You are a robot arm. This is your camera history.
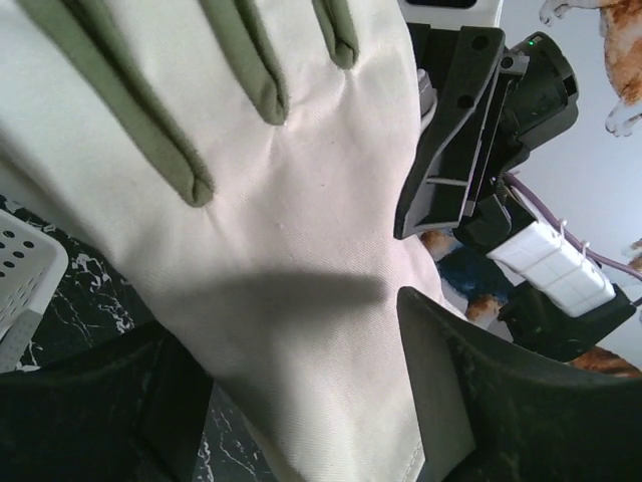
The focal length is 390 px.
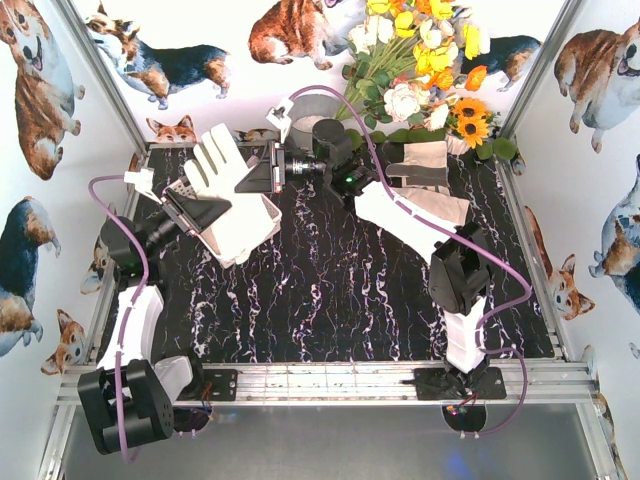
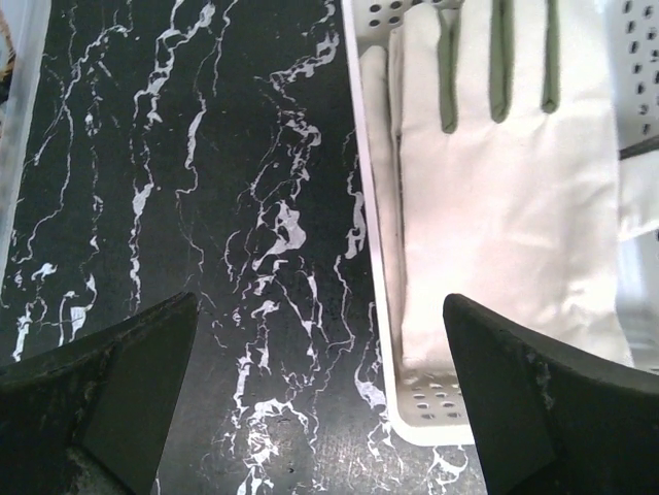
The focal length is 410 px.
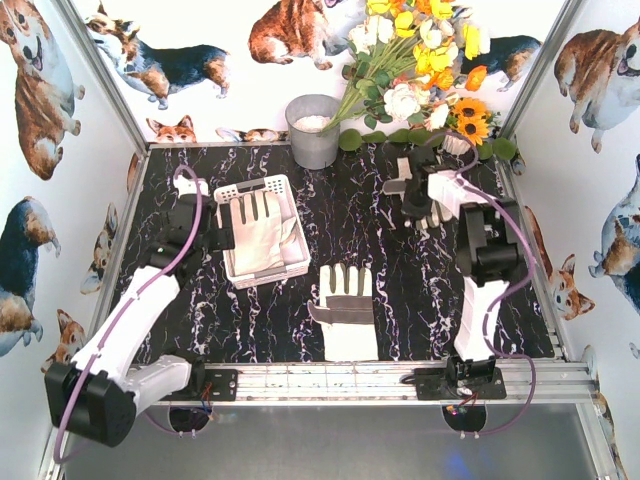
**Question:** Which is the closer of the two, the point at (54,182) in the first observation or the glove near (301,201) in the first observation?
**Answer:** The point at (54,182) in the first observation

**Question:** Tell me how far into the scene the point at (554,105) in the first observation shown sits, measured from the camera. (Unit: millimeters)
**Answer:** 270 millimetres

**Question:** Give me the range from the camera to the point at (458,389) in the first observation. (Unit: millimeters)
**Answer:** 85 millimetres

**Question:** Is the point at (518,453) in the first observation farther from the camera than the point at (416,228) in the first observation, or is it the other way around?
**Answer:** The point at (416,228) in the first observation

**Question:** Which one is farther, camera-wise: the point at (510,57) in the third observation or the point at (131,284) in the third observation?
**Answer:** The point at (131,284) in the third observation

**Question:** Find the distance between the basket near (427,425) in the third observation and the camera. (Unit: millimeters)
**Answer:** 223 millimetres

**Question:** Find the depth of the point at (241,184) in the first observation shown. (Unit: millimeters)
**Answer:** 114 millimetres

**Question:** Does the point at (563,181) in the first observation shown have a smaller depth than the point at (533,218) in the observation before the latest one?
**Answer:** No

